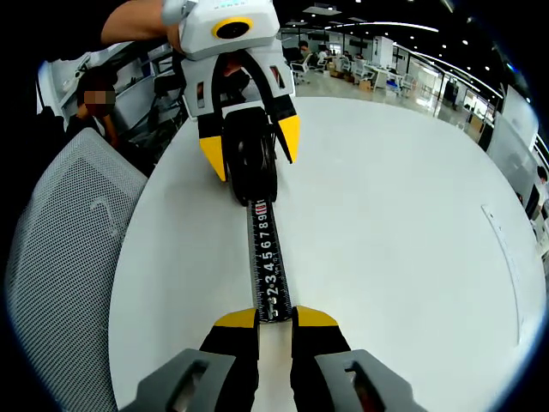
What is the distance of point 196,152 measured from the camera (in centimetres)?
26.9

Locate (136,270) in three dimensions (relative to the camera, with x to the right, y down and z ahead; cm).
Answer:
(-15.3, 5.7, 14.8)

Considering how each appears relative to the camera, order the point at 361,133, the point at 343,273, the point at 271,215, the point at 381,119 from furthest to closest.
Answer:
the point at 381,119 → the point at 361,133 → the point at 271,215 → the point at 343,273

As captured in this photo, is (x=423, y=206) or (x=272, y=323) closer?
(x=272, y=323)

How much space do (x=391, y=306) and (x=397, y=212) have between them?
10.2 cm

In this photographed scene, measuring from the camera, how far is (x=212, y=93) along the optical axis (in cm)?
13.4

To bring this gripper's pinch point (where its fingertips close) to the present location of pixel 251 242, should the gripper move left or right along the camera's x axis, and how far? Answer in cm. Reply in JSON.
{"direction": "left", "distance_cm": 2.5}

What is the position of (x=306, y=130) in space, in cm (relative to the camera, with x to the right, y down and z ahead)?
(4.8, -14.3, 27.1)

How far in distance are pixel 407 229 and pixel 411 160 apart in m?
0.143

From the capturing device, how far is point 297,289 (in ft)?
0.440

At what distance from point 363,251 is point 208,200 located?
17.1 cm

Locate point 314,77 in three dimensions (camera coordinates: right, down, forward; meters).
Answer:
(0.876, -3.318, 3.279)

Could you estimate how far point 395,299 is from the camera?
0.387ft

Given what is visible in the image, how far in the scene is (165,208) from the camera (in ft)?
0.644

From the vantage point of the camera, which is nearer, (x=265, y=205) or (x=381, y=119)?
(x=265, y=205)

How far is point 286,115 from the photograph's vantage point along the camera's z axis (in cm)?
15.6

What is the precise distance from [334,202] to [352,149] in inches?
4.34

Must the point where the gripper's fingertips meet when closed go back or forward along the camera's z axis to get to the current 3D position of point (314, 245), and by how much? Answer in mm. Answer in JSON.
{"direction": "forward", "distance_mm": 30}

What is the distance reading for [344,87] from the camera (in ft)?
9.264

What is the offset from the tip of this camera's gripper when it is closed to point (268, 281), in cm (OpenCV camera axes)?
(-1.1, -1.6, 0.2)

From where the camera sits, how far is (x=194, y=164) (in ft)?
0.803

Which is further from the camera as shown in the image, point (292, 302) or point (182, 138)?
point (182, 138)

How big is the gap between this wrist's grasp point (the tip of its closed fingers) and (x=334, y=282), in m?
0.044

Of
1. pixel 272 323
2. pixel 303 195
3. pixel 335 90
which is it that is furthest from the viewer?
pixel 335 90

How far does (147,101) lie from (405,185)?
1.413 meters

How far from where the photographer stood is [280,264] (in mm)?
134

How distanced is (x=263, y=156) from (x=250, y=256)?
92 mm
